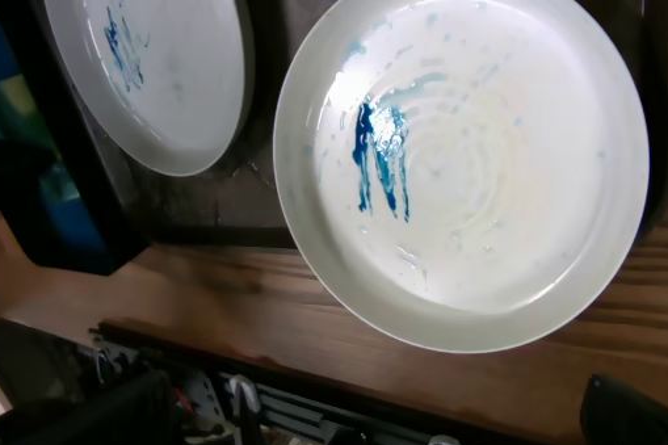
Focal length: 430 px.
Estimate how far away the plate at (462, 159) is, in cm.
21.3
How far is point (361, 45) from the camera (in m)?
0.212
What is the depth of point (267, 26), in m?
0.245
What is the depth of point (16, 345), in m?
1.595
